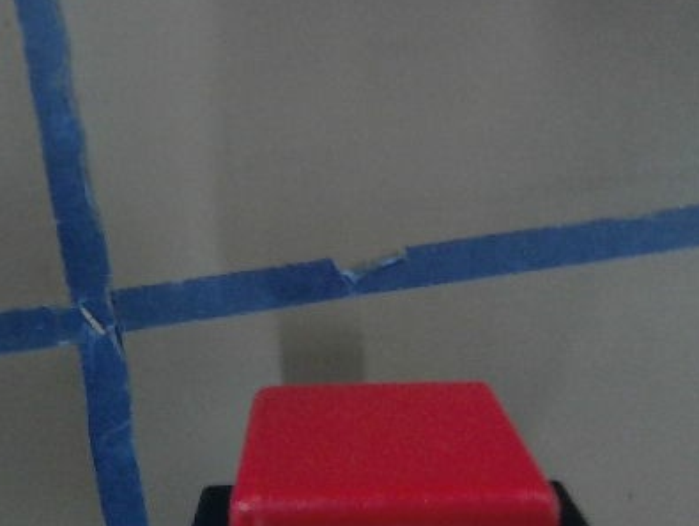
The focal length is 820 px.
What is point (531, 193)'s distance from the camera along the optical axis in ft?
0.617

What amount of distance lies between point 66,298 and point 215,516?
0.210 ft

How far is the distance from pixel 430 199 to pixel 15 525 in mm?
123

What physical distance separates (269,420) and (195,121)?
6.6cm

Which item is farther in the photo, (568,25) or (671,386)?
(671,386)

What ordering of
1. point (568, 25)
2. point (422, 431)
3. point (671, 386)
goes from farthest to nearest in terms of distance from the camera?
point (671, 386) → point (568, 25) → point (422, 431)

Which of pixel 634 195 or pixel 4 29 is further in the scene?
pixel 634 195

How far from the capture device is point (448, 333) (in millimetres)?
193

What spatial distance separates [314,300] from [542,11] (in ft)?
0.267

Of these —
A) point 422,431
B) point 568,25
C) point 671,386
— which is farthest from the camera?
point 671,386

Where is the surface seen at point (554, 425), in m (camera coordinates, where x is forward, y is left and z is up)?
(0.201, -0.049, -0.039)

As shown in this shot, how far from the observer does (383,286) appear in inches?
7.43

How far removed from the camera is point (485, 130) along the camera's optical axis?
184mm

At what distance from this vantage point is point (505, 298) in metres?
0.193

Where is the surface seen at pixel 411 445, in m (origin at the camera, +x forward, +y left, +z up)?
(0.153, -0.011, -0.033)

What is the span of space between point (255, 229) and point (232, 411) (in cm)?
4.3

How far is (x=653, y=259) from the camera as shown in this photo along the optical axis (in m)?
0.195

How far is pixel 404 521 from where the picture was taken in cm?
13.4

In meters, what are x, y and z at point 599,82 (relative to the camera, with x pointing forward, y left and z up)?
(0.184, -0.056, 0.040)

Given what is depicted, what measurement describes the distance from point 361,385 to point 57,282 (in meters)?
0.071

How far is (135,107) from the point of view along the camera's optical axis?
0.175 m

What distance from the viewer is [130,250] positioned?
0.593 feet

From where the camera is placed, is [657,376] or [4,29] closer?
[4,29]
